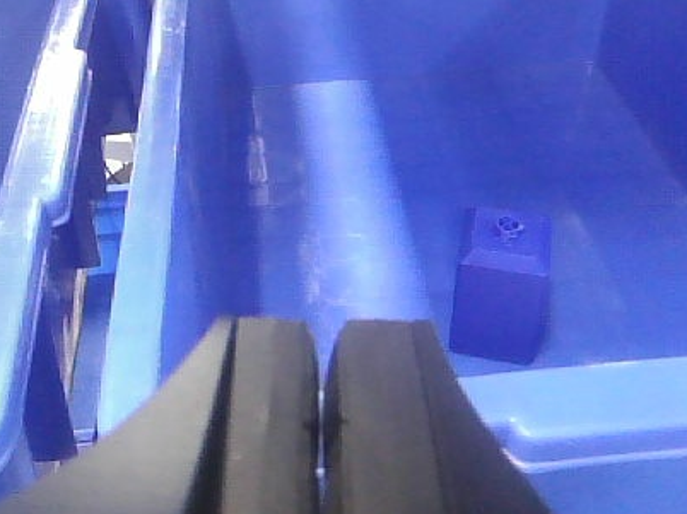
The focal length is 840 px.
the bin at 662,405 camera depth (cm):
25.1
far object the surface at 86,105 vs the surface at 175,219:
surface at 86,105
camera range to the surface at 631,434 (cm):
24.7
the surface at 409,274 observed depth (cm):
51.9
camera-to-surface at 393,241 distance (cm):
54.1
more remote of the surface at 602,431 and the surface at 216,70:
surface at 216,70
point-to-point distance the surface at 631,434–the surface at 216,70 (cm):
38.3
